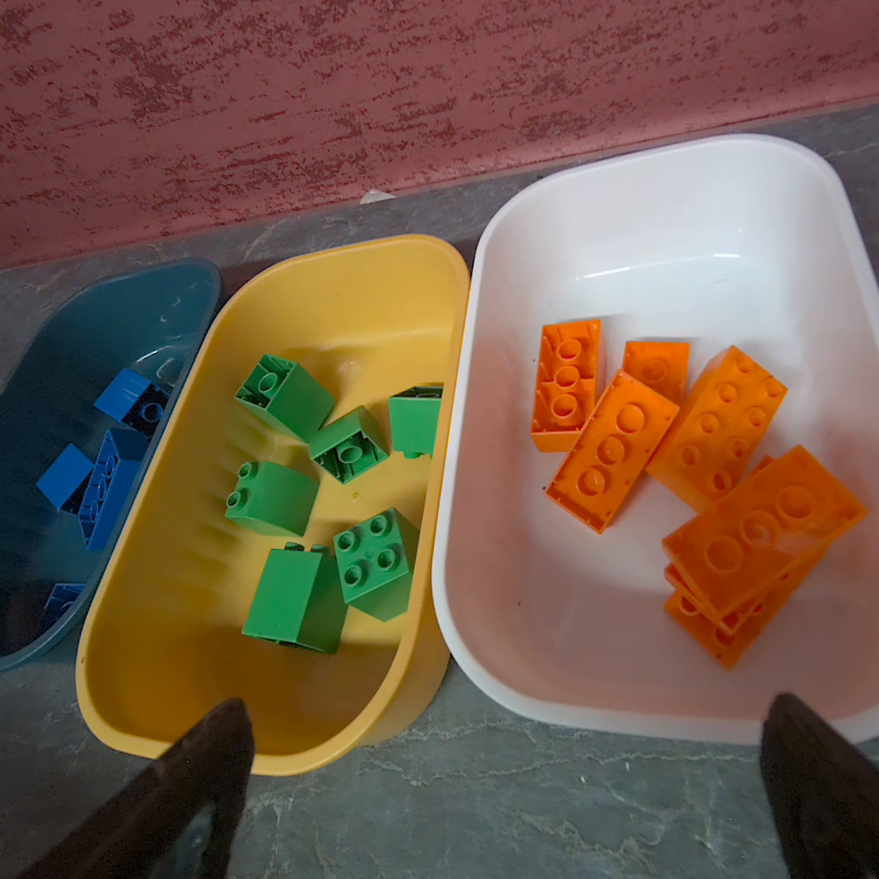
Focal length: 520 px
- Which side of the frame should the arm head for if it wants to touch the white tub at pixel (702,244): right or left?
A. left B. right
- B
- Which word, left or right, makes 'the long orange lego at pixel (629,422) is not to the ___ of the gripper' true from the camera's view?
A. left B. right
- A
